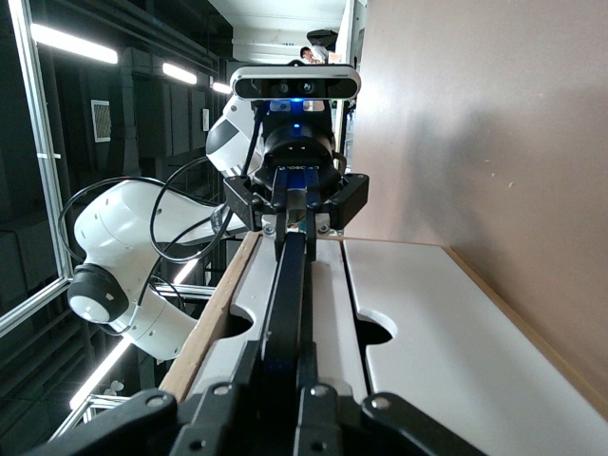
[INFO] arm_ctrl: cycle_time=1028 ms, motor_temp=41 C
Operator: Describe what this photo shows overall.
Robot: A white robot arm with a black gripper and a silver camera bar faces the viewer over a piece of furniture with pale panels and wooden edges. A plain brownish surface fills the right side, and a dark area with metal framing and bright strip lights is on the left. A person is partly visible in the background near the top.
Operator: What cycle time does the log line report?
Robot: The log line reports a cycle time of 1028 ms.
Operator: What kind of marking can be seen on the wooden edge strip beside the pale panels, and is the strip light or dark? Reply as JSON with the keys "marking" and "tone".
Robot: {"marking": "wood grain", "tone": "light"}
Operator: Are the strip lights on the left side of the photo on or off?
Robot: The strip lights are on.
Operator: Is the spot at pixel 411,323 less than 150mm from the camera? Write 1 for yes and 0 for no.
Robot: 0
